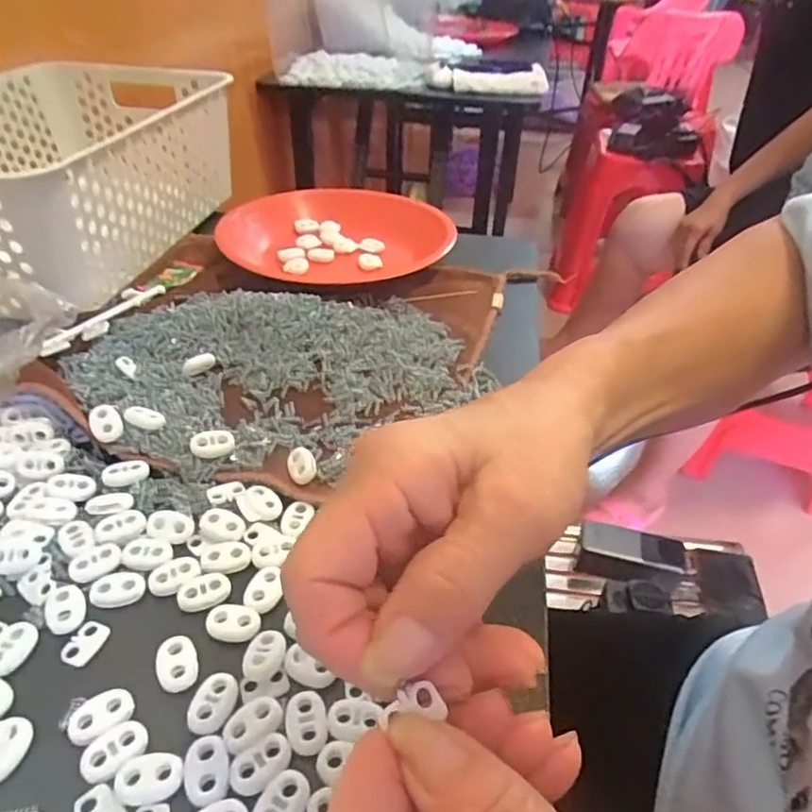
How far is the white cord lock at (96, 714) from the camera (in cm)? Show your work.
Endpoints: (67, 735), (132, 696)
True size ~ 2.8 cm
Apparent size = sqrt((132 - 67)**2 + (735 - 696)**2) = 76 px
Focal length ~ 610 px
Depth = focal length * true size / apparent size = 610 * 2.8 / 76 = 22.5 cm
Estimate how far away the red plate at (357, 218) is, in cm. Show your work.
Endpoints: (214, 237), (457, 237)
True size ~ 21.1 cm
Apparent size = 457 - 214 = 243 px
Depth = focal length * true size / apparent size = 610 * 21.1 / 243 = 53.0 cm
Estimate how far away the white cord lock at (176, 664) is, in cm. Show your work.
Endpoints: (177, 635), (177, 693)
True size ~ 2.3 cm
Apparent size = 693 - 635 = 58 px
Depth = focal length * true size / apparent size = 610 * 2.3 / 58 = 24.2 cm
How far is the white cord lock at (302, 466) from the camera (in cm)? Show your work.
Endpoints: (302, 446), (302, 485)
True size ~ 2.1 cm
Apparent size = 485 - 446 = 39 px
Depth = focal length * true size / apparent size = 610 * 2.1 / 39 = 32.8 cm
